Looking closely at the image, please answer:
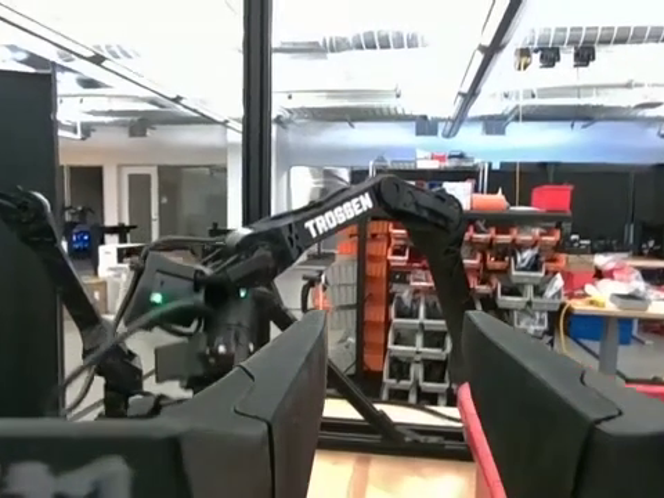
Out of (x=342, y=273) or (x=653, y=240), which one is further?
(x=653, y=240)

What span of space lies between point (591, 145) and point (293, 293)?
365.9 cm

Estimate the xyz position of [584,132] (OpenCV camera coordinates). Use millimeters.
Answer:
(2740, -1268, 4708)

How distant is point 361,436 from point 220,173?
482.3 cm

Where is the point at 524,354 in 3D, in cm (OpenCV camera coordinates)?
(3.4, 1.9, 7.7)

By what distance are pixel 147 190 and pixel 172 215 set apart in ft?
1.292

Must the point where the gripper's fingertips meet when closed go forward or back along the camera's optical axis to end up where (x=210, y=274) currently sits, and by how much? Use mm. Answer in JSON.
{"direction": "forward", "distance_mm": 353}

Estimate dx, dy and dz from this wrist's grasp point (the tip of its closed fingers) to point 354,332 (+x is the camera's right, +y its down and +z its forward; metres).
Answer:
(0.122, 0.475, 2.527)

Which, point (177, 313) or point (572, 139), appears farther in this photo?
point (572, 139)

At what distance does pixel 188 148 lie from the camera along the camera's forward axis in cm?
517.1

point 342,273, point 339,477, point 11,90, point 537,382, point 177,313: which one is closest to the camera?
point 537,382

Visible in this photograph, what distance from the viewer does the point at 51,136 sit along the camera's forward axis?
169.3 centimetres

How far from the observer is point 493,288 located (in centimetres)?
214.0

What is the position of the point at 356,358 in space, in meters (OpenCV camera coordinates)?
(0.143, 0.637, 2.586)

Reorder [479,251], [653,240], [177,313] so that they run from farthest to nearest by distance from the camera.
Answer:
[653,240]
[479,251]
[177,313]

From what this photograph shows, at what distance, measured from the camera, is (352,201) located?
0.534m

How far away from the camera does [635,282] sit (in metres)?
2.218

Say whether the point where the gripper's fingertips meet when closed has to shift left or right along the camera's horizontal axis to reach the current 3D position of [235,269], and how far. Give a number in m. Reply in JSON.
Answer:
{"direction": "left", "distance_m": 0.112}

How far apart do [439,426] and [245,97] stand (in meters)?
0.593

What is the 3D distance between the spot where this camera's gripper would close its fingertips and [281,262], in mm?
386

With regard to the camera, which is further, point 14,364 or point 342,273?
point 342,273

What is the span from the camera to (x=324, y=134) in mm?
5227

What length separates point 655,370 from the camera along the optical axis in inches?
119.55

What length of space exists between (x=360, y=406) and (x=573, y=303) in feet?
5.887

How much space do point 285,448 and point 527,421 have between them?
0.132 ft

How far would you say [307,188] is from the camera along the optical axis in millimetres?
5410

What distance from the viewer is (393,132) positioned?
5170mm
